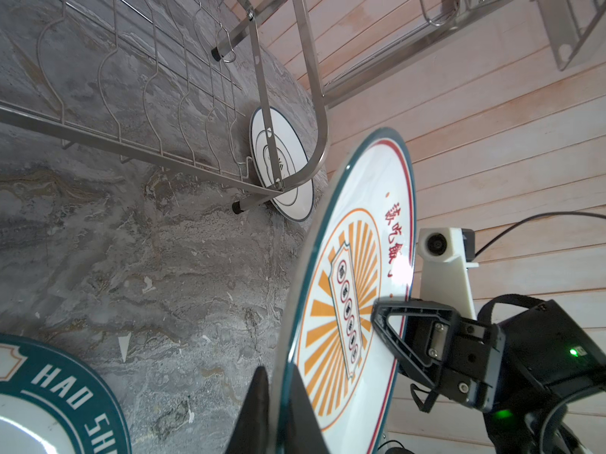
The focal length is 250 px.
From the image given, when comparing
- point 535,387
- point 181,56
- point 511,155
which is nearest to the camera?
point 535,387

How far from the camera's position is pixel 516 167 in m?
0.597

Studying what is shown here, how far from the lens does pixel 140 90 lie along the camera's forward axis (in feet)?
0.848

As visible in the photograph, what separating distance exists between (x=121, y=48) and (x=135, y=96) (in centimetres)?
4.7

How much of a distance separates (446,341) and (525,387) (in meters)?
0.101

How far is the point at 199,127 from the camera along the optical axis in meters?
0.323

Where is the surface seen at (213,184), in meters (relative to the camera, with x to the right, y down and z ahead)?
(-0.118, -0.051, 0.322)

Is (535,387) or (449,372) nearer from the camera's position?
(449,372)

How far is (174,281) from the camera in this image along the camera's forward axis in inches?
9.60

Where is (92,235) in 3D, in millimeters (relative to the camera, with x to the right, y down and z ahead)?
(-170, 6, 189)

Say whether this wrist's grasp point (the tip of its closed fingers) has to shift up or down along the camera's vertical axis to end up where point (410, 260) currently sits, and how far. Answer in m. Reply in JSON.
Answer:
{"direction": "up", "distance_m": 0.025}

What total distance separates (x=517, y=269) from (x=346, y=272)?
2.008ft

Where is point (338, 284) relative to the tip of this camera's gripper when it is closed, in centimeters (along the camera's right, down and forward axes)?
(2.9, -2.4, 4.9)

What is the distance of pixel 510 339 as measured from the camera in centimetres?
26.1

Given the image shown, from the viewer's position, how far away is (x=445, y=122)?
657mm

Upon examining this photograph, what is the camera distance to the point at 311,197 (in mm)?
527

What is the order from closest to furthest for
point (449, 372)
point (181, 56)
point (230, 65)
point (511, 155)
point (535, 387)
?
1. point (449, 372)
2. point (535, 387)
3. point (181, 56)
4. point (230, 65)
5. point (511, 155)

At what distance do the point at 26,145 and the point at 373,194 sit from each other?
246 millimetres

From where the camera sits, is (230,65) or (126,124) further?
(230,65)

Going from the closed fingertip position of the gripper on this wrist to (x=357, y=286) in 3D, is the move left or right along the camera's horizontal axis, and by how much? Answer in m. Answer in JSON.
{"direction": "right", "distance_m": 0.045}

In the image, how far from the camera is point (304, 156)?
0.546 m

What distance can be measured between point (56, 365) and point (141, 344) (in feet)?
0.218

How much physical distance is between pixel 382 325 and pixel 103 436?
0.704 ft

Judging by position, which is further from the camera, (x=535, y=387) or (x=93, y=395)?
(x=535, y=387)

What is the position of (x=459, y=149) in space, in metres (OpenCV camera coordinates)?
(0.360, -0.169, 0.643)

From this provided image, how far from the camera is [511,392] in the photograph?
26.3 cm

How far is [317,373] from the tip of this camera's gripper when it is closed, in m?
0.038
